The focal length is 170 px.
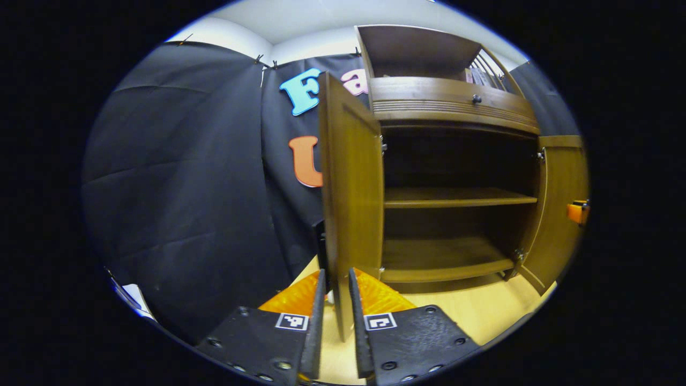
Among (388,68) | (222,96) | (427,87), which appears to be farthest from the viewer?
(388,68)

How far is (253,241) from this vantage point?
67.0 cm

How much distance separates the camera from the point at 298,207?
0.848 meters

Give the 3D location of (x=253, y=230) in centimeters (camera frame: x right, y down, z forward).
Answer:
(-38.7, 17.7, 67.7)

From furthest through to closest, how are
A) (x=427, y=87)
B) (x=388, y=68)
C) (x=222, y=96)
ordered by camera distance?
(x=388, y=68) → (x=222, y=96) → (x=427, y=87)

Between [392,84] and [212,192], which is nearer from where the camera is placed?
[392,84]

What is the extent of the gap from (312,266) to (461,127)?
2.407 feet

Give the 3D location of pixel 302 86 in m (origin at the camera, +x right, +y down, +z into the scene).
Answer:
(-0.216, -0.688, 0.751)

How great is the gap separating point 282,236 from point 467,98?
1.016 meters

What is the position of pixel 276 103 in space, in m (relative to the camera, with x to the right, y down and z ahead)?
(-0.342, -0.558, 0.744)

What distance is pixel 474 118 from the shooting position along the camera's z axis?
270 mm

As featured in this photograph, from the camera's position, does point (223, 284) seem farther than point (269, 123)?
No

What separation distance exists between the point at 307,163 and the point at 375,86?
55.3 centimetres

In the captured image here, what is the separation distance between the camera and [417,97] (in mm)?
304

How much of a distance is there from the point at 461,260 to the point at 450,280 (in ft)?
0.374

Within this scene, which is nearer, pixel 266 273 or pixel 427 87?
pixel 427 87

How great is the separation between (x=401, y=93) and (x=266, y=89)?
793 mm

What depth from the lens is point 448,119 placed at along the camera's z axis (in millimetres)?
294

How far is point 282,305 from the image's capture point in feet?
0.254

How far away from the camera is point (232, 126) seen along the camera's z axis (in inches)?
21.87

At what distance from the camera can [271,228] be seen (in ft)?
2.529

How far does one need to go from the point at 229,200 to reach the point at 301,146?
443 millimetres

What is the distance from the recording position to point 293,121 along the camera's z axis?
785 mm
